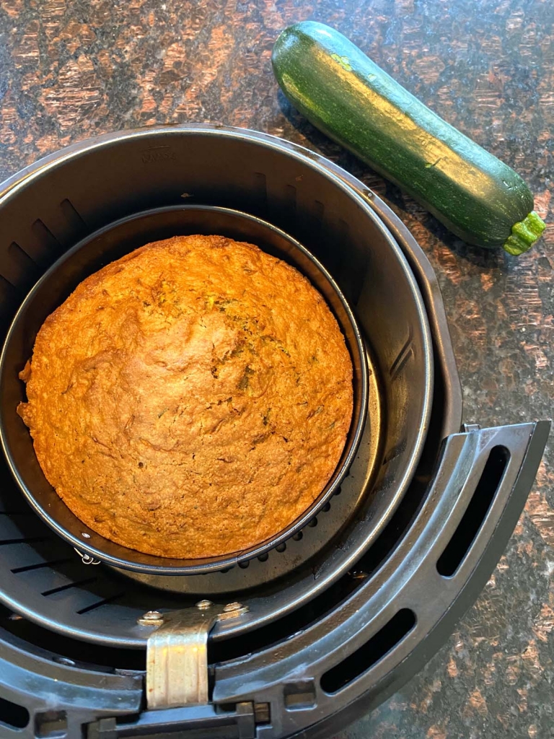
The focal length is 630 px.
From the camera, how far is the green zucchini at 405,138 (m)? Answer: 0.367 m
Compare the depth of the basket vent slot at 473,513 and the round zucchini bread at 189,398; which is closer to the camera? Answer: The basket vent slot
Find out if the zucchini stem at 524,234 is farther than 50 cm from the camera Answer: No
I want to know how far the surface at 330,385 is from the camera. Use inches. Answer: 13.8 in
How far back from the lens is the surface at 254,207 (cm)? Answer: 36.9 cm
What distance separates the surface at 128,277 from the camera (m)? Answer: 0.358 m
